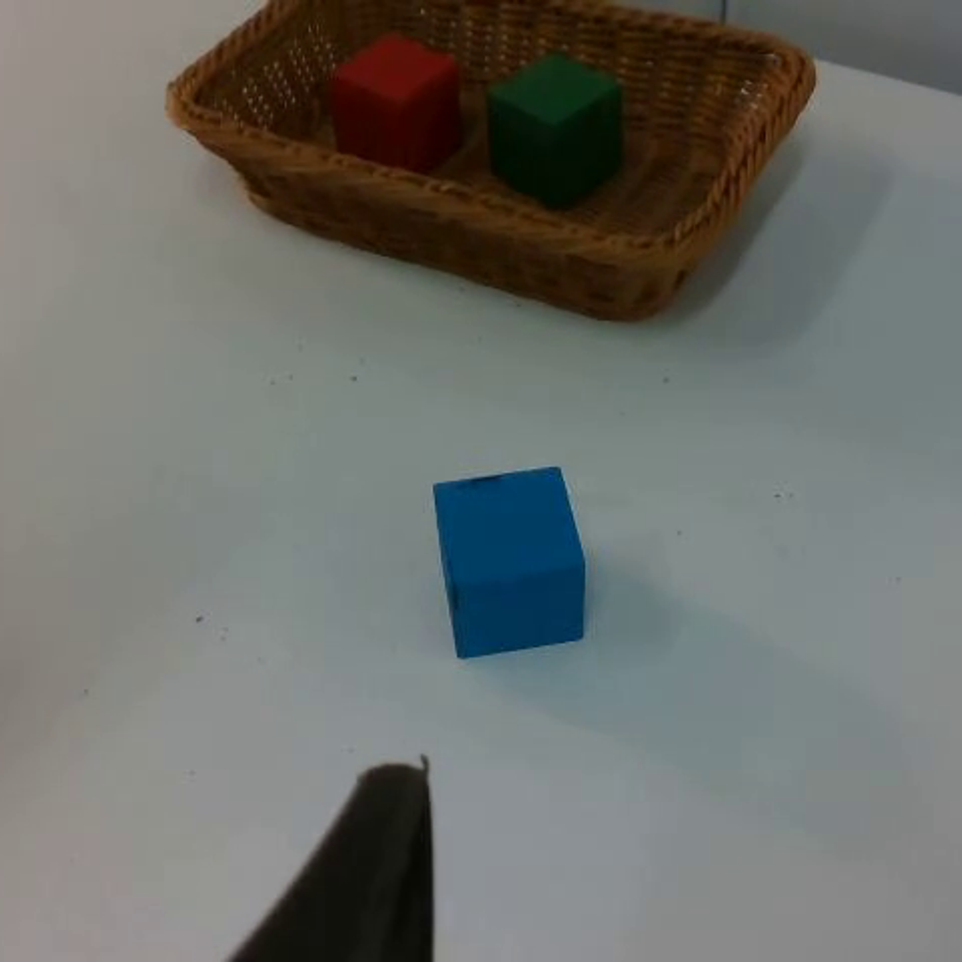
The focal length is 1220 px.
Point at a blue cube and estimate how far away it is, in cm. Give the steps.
Pixel: (510, 562)
Edge pixels: (500, 475), (525, 648)
Apparent size = √((525 − 500)² + (648 − 475)²) = 175 px
True size ≈ 6.7 cm
Depth = focal length × true size / apparent size = 1220 × 6.7 / 175 = 46.7 cm
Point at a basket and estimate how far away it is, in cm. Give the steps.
Pixel: (486, 239)
Edge pixels: (192, 138), (763, 168)
Apparent size = √((763 − 192)² + (168 − 138)²) = 572 px
True size ≈ 27.5 cm
Depth = focal length × true size / apparent size = 1220 × 27.5 / 572 = 58.7 cm
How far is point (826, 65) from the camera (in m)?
0.732
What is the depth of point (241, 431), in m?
0.555
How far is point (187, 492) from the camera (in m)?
0.532
